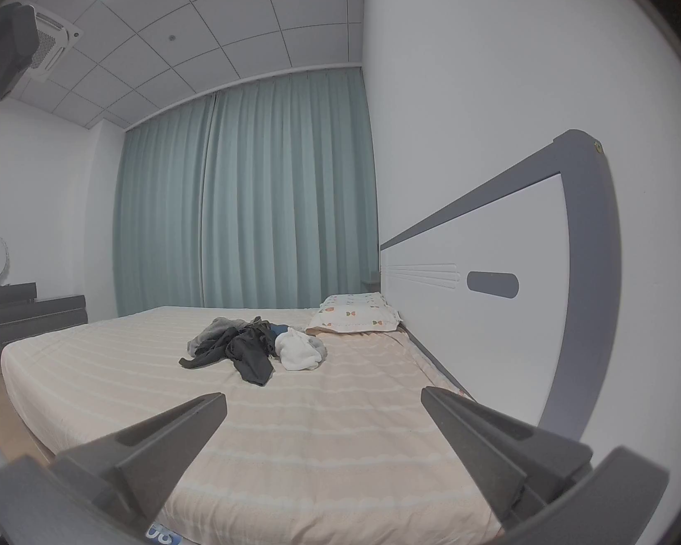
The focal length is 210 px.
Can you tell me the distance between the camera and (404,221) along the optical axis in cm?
99.5

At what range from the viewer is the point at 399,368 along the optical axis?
60.1 cm

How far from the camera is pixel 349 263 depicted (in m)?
1.948

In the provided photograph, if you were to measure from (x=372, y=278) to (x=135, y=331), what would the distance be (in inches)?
67.43

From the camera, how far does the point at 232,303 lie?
1893 mm

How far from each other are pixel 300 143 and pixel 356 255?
3.949 ft

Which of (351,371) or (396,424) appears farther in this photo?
(351,371)

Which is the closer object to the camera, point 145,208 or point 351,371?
point 351,371

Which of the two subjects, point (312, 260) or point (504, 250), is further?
point (312, 260)

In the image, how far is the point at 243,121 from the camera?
6.113 ft

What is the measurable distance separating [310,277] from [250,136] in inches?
62.01

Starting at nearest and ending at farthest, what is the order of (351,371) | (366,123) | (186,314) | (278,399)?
(278,399) < (351,371) < (186,314) < (366,123)

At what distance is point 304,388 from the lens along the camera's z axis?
1.617ft

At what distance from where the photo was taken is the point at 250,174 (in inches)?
73.51

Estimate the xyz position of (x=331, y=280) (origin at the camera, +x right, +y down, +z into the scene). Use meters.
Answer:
(-0.080, 0.071, 1.931)

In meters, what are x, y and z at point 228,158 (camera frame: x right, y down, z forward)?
(-1.103, -1.178, 1.864)

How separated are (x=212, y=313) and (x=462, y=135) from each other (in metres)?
1.671

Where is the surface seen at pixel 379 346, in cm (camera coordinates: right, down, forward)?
(15.1, 27.6, 78.0)

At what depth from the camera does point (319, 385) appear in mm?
511

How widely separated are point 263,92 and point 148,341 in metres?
2.574

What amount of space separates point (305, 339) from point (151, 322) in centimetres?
115.3

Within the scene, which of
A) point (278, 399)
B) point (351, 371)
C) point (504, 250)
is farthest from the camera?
point (351, 371)

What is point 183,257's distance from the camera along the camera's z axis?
188.8cm
